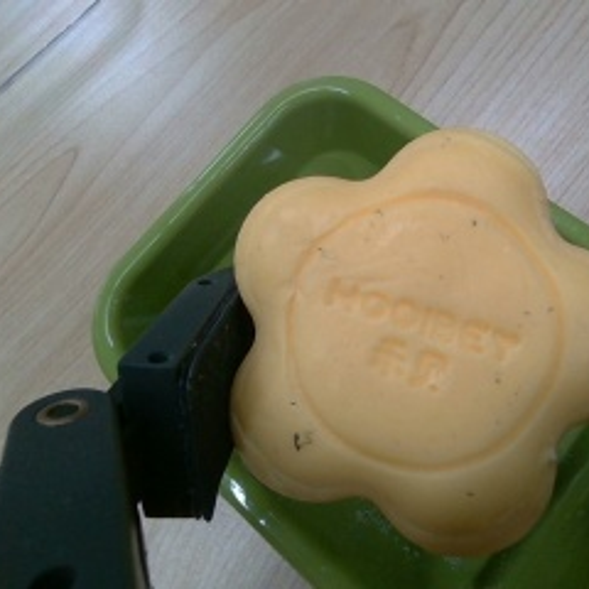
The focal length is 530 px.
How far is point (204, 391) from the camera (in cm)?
6.8
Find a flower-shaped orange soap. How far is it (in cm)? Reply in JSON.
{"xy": [452, 327], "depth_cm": 6.3}
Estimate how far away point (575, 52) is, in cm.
16.5
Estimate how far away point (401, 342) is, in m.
0.064
